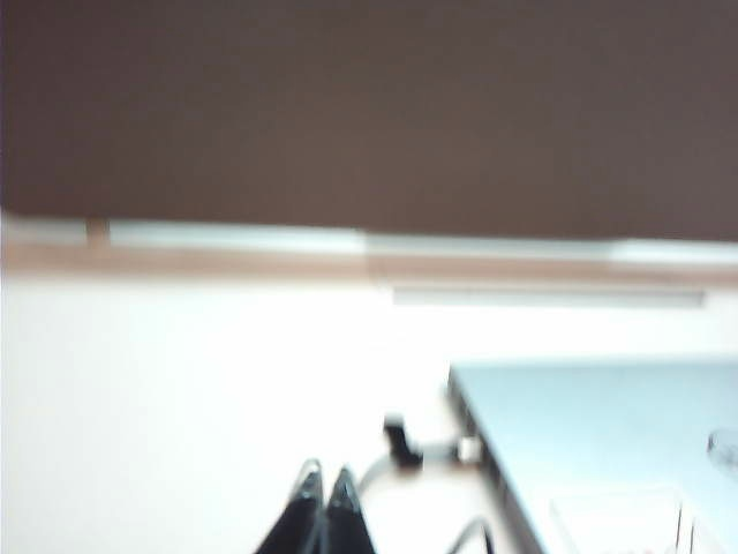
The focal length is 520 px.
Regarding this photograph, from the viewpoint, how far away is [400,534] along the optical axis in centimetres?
28.2

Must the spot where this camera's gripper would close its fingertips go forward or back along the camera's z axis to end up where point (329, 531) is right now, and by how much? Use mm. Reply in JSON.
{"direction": "back", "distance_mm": 17}

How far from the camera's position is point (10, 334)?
42.5cm

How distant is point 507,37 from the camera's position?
0.551m

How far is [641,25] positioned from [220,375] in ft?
1.819

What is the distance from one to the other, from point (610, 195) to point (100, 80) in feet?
1.938

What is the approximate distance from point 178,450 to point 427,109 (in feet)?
1.393

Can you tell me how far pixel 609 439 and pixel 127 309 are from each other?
409mm

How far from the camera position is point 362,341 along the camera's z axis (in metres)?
0.465

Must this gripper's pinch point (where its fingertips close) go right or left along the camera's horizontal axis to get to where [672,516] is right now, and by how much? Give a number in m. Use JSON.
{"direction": "right", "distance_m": 0.170}

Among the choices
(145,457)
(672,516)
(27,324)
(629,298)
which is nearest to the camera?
(672,516)

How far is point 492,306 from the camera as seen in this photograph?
21.82 inches

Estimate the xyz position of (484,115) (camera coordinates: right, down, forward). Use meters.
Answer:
(0.119, -0.182, 0.589)

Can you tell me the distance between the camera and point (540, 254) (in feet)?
2.336

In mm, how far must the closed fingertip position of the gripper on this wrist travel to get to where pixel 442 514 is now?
228

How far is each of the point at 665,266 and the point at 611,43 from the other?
0.314m

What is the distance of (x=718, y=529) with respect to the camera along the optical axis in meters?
0.282

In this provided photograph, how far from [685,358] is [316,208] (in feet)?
1.353

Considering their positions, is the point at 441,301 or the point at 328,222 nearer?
the point at 441,301

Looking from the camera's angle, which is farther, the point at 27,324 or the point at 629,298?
the point at 629,298

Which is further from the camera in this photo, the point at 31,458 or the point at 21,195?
the point at 21,195

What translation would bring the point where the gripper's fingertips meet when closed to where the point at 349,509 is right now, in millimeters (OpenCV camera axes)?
(5, -2, -13)

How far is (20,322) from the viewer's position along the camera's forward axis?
0.443 m

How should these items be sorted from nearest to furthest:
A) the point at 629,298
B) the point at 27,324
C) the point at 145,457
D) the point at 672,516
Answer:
the point at 672,516 → the point at 145,457 → the point at 27,324 → the point at 629,298

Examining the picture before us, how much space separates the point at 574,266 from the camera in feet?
2.252

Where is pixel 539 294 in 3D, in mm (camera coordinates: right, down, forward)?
(181, 18, 590)

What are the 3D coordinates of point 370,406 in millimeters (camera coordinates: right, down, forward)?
(-6, 93, 380)
